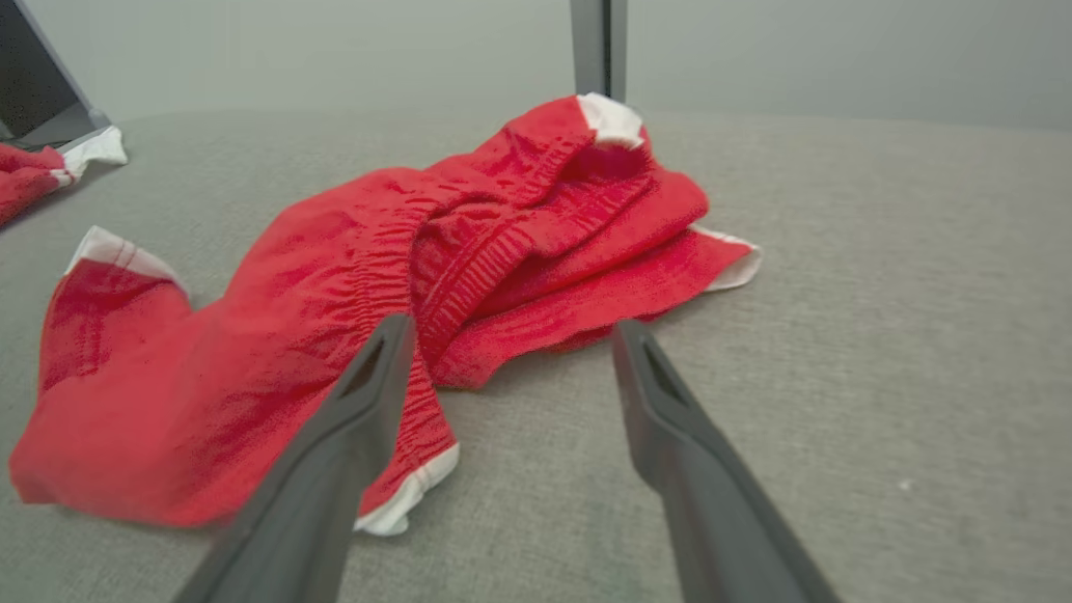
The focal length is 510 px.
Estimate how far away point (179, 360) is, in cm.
16.9
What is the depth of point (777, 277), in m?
0.200
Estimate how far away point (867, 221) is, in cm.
21.9
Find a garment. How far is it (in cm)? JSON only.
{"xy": [527, 243], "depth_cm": 17.6}
